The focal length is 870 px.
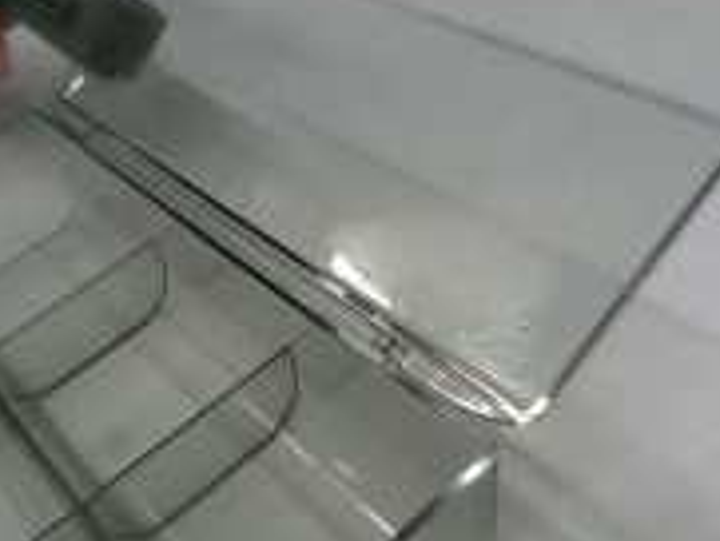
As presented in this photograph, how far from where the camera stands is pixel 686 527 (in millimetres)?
188

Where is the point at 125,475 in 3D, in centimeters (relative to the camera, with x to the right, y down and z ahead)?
(-5.2, 4.5, 18.5)

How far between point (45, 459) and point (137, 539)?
37 millimetres

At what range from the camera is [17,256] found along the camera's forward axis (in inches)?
10.84

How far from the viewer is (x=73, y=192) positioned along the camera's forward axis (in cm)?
27.5

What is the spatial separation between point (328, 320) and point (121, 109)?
4.39 inches

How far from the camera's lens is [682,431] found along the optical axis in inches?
8.06

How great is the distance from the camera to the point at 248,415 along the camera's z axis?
21.3cm

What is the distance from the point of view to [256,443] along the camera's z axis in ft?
0.699

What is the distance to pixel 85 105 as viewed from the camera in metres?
0.257

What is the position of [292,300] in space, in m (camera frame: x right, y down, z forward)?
(-0.015, 0.007, 0.187)

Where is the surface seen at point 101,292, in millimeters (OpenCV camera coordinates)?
(-71, 6, 231)

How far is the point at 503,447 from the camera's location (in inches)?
8.12

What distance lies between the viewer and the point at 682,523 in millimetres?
189

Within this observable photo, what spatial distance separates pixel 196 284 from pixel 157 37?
0.076 meters

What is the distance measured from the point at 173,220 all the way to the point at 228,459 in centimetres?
6.1
